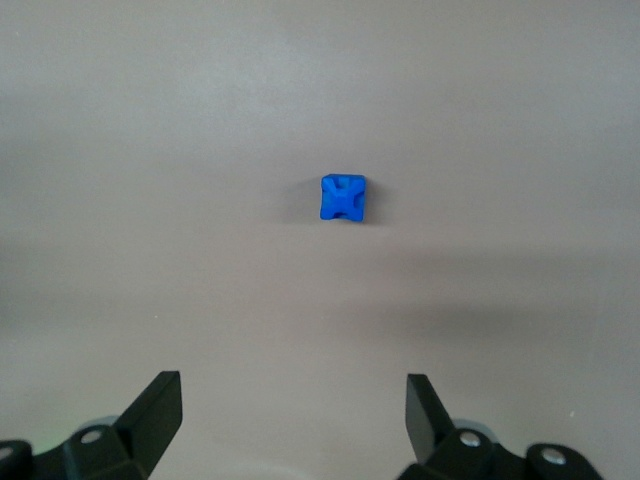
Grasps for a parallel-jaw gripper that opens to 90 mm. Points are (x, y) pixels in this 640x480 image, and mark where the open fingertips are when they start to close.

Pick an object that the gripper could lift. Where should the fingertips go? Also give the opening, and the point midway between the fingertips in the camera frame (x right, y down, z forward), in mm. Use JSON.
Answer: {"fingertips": [[313, 195], [373, 197]], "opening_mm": 66, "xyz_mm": [21, -49, 430]}

